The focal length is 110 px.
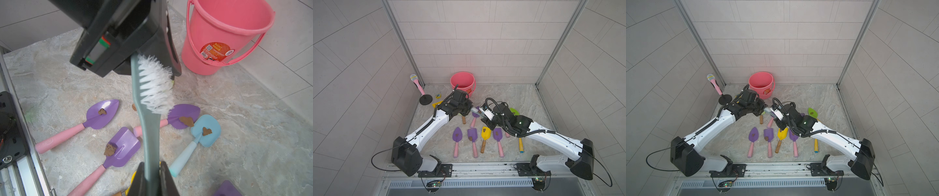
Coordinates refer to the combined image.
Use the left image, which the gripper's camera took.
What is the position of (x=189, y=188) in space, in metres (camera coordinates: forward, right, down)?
(0.277, 0.096, 0.199)

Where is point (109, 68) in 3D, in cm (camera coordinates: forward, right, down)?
(10.3, -4.0, -3.1)

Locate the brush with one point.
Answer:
(149, 135)

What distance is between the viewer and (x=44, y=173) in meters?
0.266

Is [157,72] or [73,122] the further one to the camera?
[73,122]

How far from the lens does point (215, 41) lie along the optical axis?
0.973ft

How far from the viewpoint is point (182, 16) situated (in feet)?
1.825

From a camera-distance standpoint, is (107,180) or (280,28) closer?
(107,180)

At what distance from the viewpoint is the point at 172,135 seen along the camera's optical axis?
1.065ft

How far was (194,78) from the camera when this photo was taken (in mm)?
414

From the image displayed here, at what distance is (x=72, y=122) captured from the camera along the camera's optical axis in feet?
1.048

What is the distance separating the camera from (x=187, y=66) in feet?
1.363

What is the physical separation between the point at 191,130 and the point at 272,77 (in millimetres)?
381

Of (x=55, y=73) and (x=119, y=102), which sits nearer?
(x=119, y=102)

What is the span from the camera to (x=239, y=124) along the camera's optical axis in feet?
1.174

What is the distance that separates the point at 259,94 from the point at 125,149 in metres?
0.512

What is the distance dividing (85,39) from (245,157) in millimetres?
443

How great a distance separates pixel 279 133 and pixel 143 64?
1.701 ft
